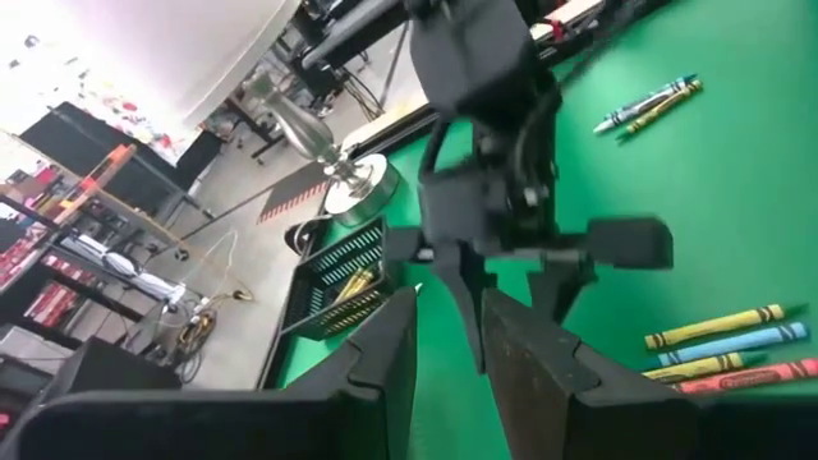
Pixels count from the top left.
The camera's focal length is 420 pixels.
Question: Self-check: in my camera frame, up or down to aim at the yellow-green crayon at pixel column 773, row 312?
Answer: down

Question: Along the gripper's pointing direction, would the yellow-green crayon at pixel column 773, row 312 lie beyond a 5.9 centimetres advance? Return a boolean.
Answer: true

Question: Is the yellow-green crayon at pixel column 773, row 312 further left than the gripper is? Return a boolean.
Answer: false

